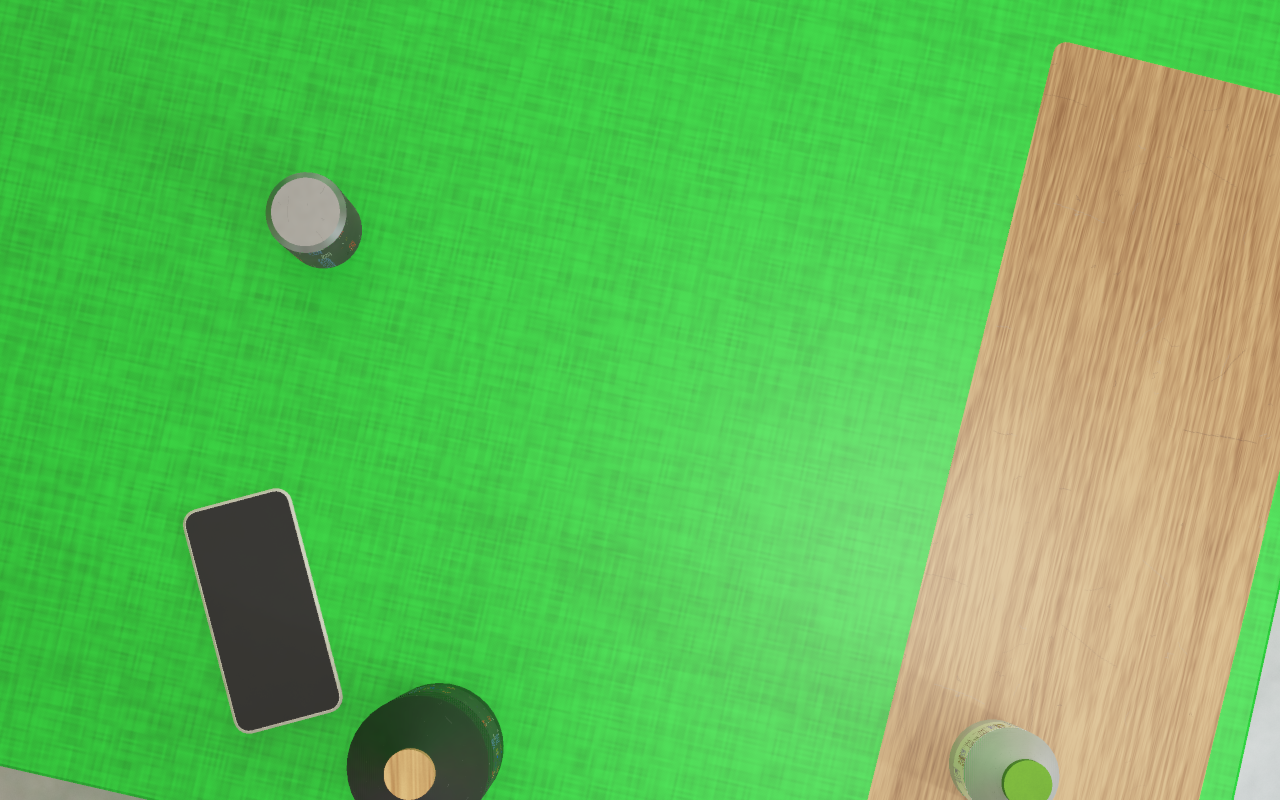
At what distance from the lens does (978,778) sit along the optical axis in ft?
7.510

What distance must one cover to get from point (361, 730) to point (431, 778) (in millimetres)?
91

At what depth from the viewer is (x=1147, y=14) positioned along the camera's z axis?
2.467 meters

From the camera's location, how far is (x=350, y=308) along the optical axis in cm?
245.9

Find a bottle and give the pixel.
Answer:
(1002, 763)

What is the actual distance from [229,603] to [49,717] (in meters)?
0.147

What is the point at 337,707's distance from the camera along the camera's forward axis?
8.006 ft

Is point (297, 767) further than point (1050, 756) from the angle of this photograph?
Yes

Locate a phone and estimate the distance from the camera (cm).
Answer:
[262, 610], 244.2 cm

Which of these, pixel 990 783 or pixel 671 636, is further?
pixel 671 636

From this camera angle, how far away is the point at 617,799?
244.4 cm

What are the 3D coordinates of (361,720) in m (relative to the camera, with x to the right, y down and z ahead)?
(-0.191, 0.220, 2.447)

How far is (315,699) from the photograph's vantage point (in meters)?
2.439

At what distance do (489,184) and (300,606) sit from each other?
31.8 cm

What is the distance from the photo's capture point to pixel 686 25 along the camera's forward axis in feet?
8.094

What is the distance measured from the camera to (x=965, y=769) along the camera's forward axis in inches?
91.21

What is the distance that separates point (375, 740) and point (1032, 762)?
0.407 m

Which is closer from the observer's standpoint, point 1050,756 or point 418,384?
point 1050,756

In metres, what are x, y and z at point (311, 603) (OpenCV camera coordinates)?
(-0.225, 0.139, 2.442)
